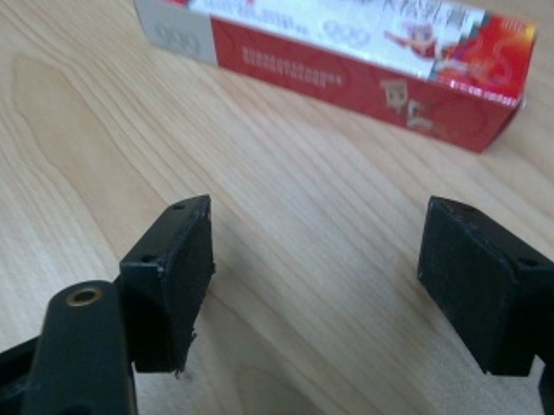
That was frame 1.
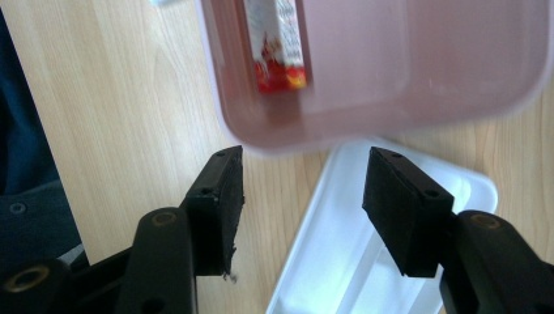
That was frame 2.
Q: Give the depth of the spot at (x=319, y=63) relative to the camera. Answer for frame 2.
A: 25.4 cm
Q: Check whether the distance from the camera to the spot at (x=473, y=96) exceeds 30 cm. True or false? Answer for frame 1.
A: false
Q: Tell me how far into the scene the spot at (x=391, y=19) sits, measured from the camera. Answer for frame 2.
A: 24.6 cm
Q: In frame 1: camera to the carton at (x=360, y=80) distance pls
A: 12.7 cm
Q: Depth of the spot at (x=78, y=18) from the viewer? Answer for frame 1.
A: 17.4 cm
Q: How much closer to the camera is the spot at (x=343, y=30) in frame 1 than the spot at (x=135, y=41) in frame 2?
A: 12.2 cm
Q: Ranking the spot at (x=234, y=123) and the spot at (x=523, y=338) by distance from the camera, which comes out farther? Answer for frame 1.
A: the spot at (x=234, y=123)
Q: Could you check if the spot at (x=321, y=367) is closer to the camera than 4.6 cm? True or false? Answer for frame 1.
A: false
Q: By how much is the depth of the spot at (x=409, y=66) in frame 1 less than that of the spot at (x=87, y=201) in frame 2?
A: 16.3 cm
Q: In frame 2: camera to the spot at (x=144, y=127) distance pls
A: 26.6 cm
